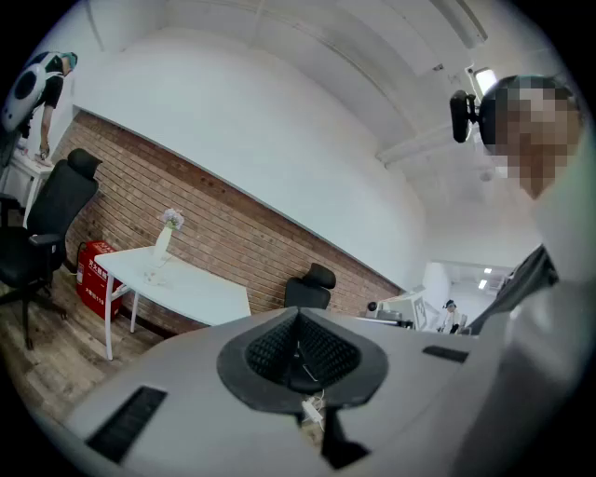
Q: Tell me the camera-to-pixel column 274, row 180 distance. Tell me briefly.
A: Maybe 3.5 feet.
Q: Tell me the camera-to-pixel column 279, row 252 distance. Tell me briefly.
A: Maybe 4.1 feet.
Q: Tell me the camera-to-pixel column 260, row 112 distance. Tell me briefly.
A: Maybe 3.2 feet.
